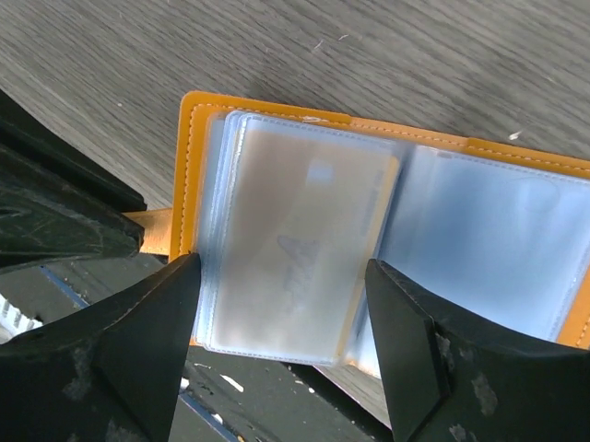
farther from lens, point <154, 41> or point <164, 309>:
point <154, 41>
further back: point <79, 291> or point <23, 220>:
point <79, 291>
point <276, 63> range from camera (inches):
6.2
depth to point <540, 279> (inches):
5.4
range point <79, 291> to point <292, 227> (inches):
6.2
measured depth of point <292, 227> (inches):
5.5
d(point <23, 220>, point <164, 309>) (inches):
1.9
